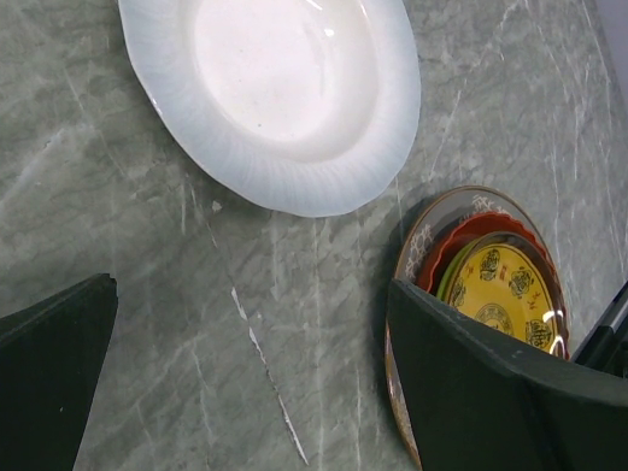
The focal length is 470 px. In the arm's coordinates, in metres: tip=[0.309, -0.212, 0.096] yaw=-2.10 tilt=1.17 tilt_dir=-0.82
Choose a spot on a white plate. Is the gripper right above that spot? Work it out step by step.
White plate: pixel (273, 47)
Spot straight below the gripper: (155, 298)
Offset right in the image ≈ 0.052 m
Offset up in the image ≈ 0.141 m
Image right, in the arm's axes = (cos(yaw), sin(yaw)) = (cos(-2.10), sin(-2.10)) = (-0.505, -0.863)
Image up, in the arm's axes = (-sin(yaw), cos(yaw)) = (0.863, -0.505)
Move = offset right × image right + offset up × image up = 0.052 × (-0.505, -0.863) + 0.141 × (0.863, -0.505) = (0.095, -0.116) m
Target = tip + move = (0.309, -0.212) + (0.095, -0.116) = (0.404, -0.328) m
Distance to move = √(0.095² + (-0.116)²) = 0.150 m
Lined up (within 0.02 m)? 0.150 ≥ 0.02, so no
